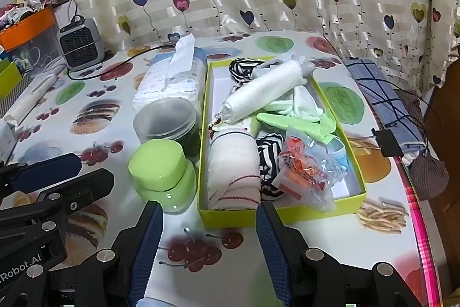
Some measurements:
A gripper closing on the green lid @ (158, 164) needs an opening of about 0.053 metres.
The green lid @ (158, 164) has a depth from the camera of 0.209 metres.
